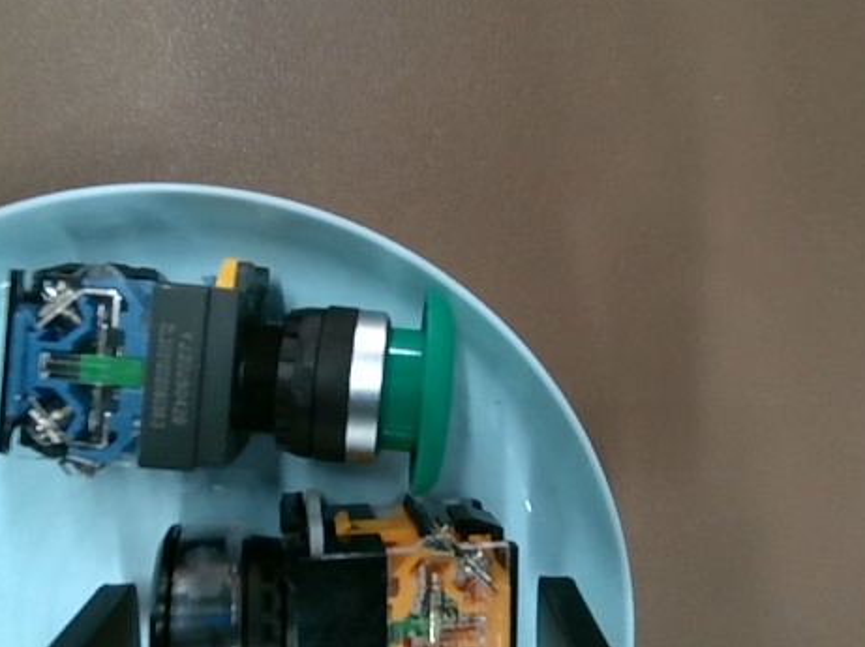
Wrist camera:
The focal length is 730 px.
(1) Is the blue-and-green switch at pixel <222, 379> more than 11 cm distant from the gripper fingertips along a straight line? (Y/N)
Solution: N
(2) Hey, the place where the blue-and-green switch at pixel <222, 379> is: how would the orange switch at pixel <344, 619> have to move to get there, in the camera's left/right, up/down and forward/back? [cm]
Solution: left 2.1 cm; up 4.4 cm; back 0.5 cm
